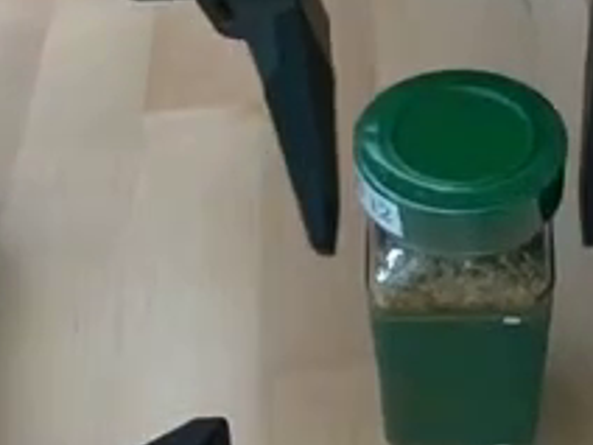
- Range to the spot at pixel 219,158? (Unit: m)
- ~0.355 m.
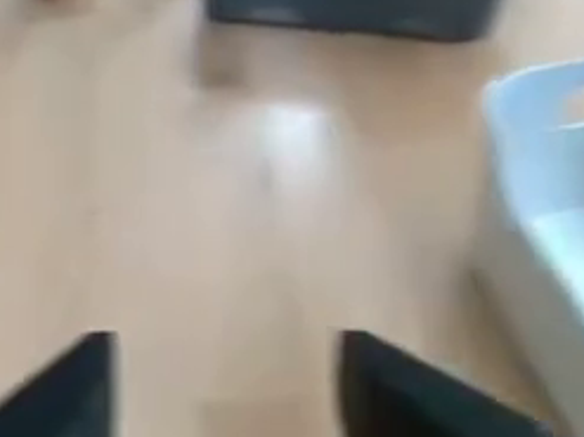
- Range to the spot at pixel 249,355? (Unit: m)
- ~0.318 m.
